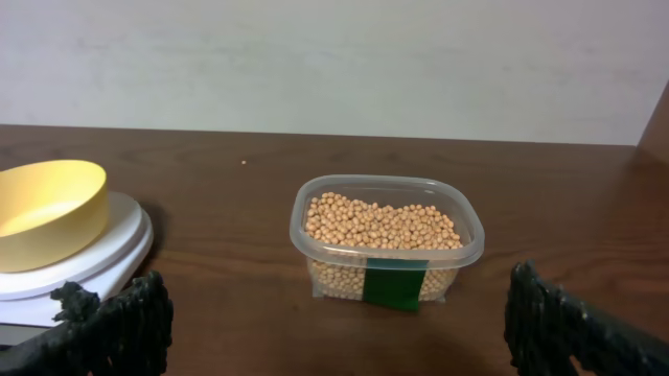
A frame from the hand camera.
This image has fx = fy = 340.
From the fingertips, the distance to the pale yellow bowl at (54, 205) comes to 35.7 centimeters.
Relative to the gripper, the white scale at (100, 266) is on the left.
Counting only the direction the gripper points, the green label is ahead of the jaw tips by 14.7 centimeters.
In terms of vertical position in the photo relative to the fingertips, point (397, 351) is further down.
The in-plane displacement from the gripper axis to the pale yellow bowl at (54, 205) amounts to 27.2 centimeters left and 8.2 centimeters down.
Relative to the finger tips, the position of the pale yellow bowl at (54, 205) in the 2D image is higher.
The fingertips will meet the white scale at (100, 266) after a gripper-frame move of 19.8 centimeters left, 11.1 centimeters down and 15.9 centimeters forward.
